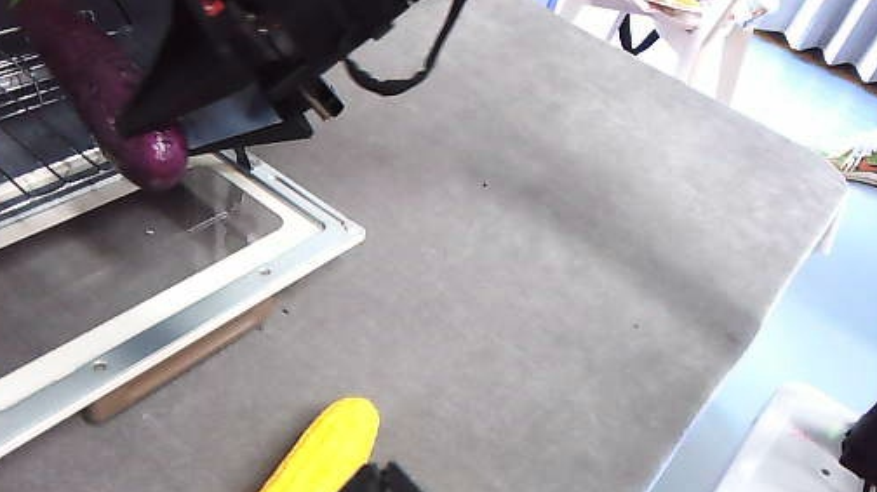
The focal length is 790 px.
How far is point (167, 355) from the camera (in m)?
0.436
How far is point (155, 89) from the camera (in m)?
0.380
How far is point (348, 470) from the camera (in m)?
0.422
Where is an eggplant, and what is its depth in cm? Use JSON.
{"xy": [84, 59], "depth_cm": 43.5}
